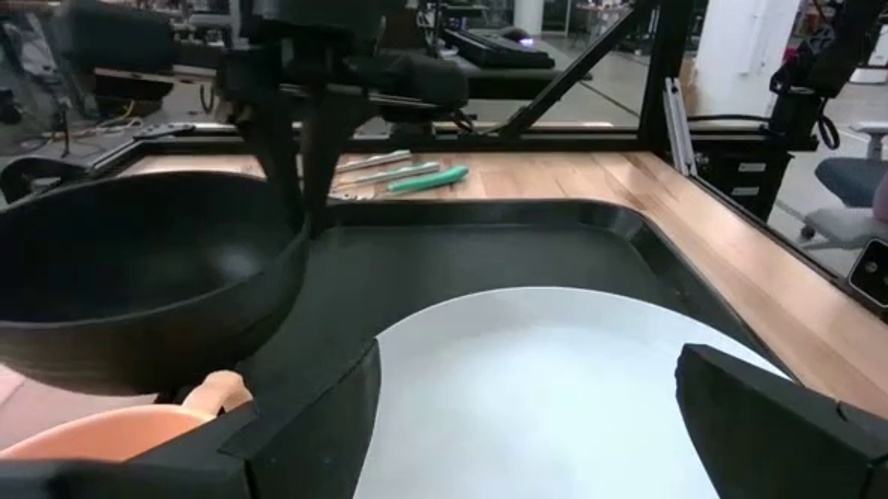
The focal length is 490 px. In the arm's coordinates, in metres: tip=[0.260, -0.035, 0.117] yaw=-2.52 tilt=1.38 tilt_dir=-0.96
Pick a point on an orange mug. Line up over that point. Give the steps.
Orange mug: pixel (114, 435)
Spot straight below the gripper: below the image
Offset right in the image ~ -0.128 m
Offset up in the image ~ 0.022 m
Image right, in the arm's axes = (cos(yaw), sin(yaw)) = (cos(-2.52), sin(-2.52)) = (-0.813, -0.582)
Image up, in the arm's axes = (-sin(yaw), cos(yaw)) = (0.582, -0.813)
Move = offset right * image right + offset up * image up = -0.128 * (-0.813, -0.582) + 0.022 * (0.582, -0.813) = (0.117, 0.057) m
New position = tip + move = (0.260, -0.035) + (0.117, 0.057) = (0.377, 0.022) m
Distance to move = sqrt(0.117**2 + 0.057**2) = 0.130 m
Lined up already (within 0.02 m)? 0.130 >= 0.02, so no
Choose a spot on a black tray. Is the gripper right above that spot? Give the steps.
Black tray: pixel (406, 254)
Spot straight below the gripper: below the image
Offset right in the image ~ -0.080 m
Offset up in the image ~ 0.318 m
Image right, in the arm's axes = (cos(yaw), sin(yaw)) = (cos(-2.52), sin(-2.52)) = (-0.813, -0.582)
Image up, in the arm's axes = (-sin(yaw), cos(yaw)) = (0.582, -0.813)
Move = offset right * image right + offset up * image up = -0.080 * (-0.813, -0.582) + 0.318 * (0.582, -0.813) = (0.250, -0.212) m
New position = tip + move = (0.260, -0.035) + (0.250, -0.212) = (0.510, -0.247) m
Distance to move = sqrt(0.250**2 + (-0.212)**2) = 0.328 m
Lined up (within 0.02 m)? 0.328 >= 0.02, so no
